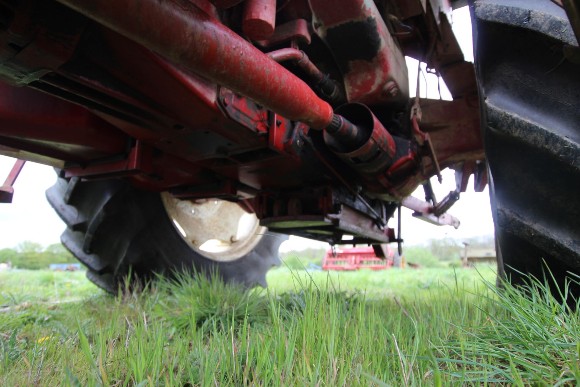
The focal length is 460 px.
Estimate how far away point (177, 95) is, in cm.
145.7
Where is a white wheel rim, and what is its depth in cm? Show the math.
Location: (214, 227)
Edges: (163, 205), (259, 242)
Size in pixels = √((259 - 163)² + (242 - 205)²) = 103 px
Physical size ≈ 63.9 cm
Depth = focal length × physical size / size in pixels = 460 × 63.9 / 103 = 285.4 cm
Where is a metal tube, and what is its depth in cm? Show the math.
Location: (298, 61)
Edges: (272, 51), (324, 76)
Size in pixels = √((324 - 272)² + (76 - 51)²) = 58 px
Physical size ≈ 20.6 cm
Depth = focal length × physical size / size in pixels = 460 × 20.6 / 58 = 163.4 cm
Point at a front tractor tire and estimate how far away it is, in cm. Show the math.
Location: (151, 235)
Edges: (48, 200), (279, 263)
Size in pixels = √((279 - 48)² + (263 - 200)²) = 239 px
Physical size ≈ 122.5 cm
Depth = focal length × physical size / size in pixels = 460 × 122.5 / 239 = 235.8 cm
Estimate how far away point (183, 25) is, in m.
1.158
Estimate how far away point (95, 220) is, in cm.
221.5
